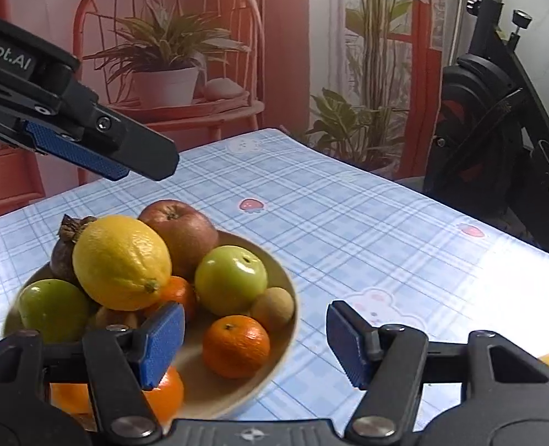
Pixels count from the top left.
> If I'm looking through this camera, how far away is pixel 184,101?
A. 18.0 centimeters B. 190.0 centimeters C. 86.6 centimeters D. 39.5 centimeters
C.
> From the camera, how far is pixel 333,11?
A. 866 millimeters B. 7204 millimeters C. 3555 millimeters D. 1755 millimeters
A.
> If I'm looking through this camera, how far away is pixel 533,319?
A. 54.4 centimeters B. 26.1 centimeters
B.
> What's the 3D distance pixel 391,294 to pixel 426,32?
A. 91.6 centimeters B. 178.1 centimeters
A.
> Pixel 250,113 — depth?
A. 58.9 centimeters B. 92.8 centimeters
B.
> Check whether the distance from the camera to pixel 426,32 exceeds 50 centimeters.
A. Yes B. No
A.
